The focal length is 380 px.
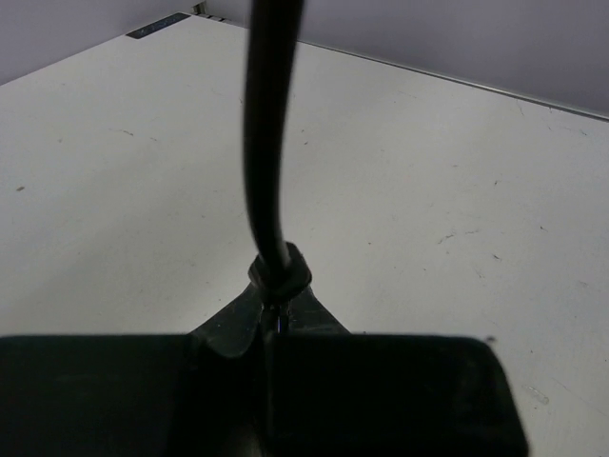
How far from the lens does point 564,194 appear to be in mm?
306

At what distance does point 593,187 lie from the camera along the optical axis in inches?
12.24

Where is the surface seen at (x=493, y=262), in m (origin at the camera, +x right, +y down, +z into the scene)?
(0.140, 0.022, 0.266)

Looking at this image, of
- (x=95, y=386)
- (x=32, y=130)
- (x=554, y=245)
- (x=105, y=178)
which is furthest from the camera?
(x=32, y=130)

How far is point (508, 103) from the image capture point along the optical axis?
1.308 feet

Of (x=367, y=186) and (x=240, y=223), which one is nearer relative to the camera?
(x=240, y=223)

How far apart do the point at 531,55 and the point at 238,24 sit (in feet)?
1.46

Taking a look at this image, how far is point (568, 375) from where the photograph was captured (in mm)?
213

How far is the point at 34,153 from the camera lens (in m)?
0.37

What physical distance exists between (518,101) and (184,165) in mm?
359

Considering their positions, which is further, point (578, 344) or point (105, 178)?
point (105, 178)

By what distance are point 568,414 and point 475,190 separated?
0.17 metres

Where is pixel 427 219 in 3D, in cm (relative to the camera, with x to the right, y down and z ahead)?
(10.3, -1.0, 29.5)

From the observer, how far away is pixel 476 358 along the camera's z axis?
3.4 cm

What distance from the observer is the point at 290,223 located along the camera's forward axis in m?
0.30

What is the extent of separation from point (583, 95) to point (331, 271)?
0.38m

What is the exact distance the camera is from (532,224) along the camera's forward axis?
288 millimetres

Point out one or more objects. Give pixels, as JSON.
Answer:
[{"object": "thin dark cable", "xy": [267, 143]}]
